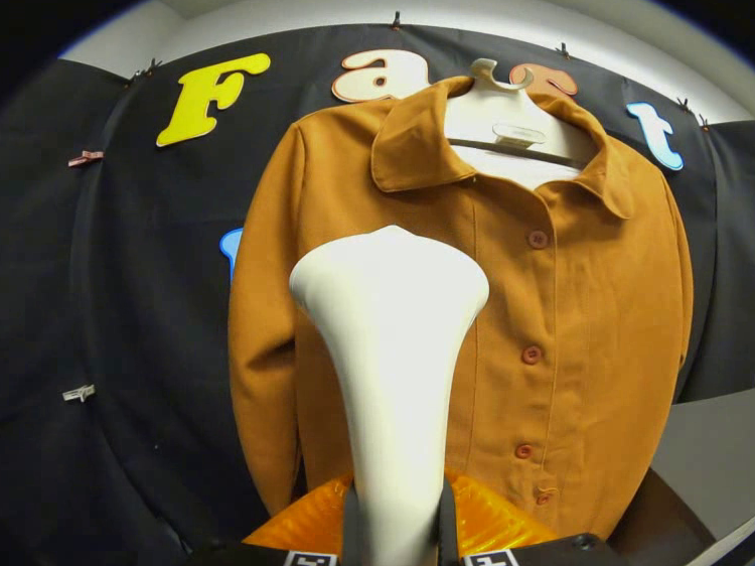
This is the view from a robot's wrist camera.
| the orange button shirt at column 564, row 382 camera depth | 0.246 m. |
